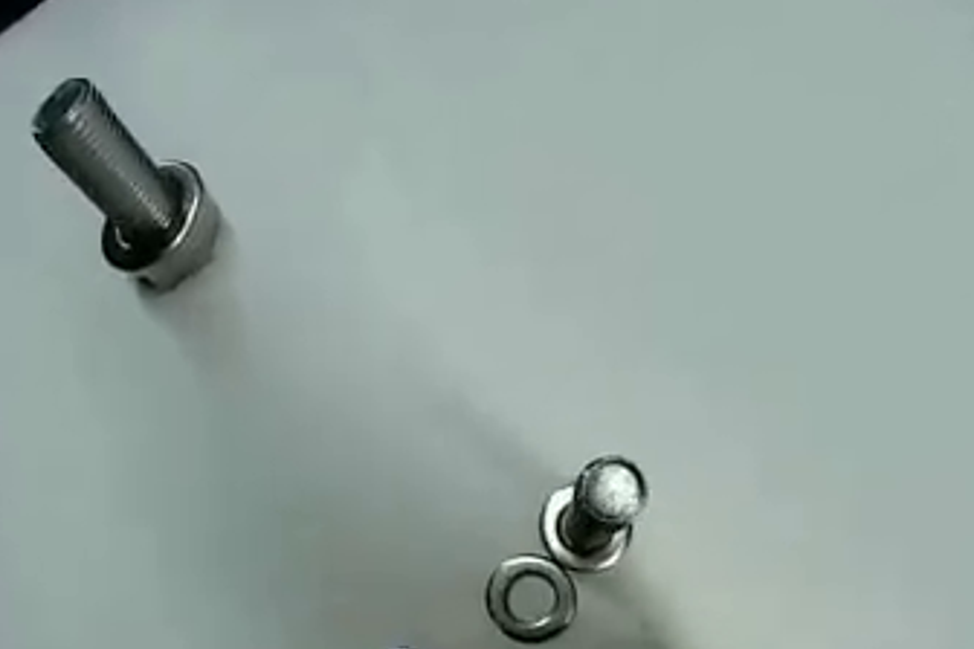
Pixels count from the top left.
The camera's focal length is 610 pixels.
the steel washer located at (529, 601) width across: 2.0 cm.
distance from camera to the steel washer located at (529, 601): 13.0 cm.
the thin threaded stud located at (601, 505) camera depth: 7.8 cm.
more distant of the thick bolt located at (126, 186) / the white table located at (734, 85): The white table.
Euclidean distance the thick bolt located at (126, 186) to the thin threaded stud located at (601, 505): 14.0 cm.
